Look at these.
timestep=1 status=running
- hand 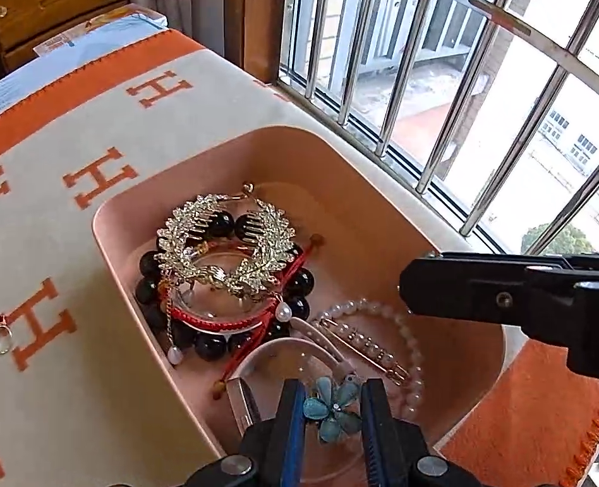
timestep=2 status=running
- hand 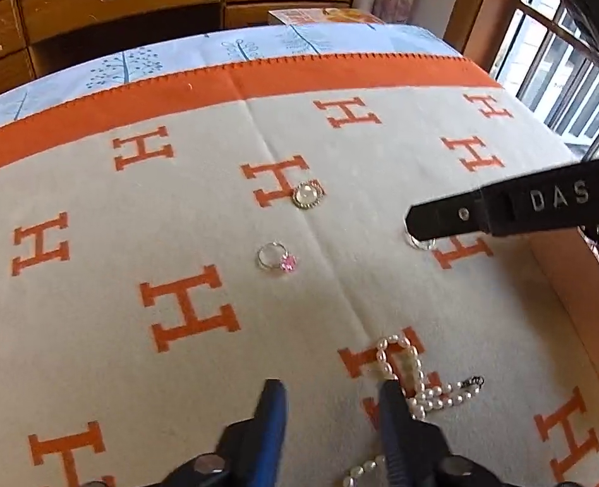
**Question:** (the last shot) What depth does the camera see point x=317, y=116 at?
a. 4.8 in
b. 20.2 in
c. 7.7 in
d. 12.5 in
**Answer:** d

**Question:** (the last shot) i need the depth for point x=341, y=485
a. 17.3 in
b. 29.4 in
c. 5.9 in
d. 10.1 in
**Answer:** c

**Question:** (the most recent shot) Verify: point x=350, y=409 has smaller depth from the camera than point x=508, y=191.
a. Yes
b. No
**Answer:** b

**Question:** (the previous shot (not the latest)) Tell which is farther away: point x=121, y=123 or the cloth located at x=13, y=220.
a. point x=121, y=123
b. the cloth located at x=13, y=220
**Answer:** a

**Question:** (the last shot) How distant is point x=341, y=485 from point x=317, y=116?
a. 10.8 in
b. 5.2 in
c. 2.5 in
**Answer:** a

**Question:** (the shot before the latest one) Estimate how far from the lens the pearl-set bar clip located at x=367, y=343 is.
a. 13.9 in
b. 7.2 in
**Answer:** b

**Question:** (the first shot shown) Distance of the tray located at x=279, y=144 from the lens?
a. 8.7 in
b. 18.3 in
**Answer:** a

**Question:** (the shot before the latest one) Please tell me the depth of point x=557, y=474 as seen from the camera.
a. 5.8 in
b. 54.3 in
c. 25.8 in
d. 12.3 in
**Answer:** a

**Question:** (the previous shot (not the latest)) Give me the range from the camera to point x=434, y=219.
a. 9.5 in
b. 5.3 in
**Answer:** a

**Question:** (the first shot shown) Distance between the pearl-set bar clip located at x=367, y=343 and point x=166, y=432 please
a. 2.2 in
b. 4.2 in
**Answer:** b

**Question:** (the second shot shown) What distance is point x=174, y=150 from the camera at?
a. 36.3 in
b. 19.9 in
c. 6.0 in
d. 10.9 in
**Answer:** d

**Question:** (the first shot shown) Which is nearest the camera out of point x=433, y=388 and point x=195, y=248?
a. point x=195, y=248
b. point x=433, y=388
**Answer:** b

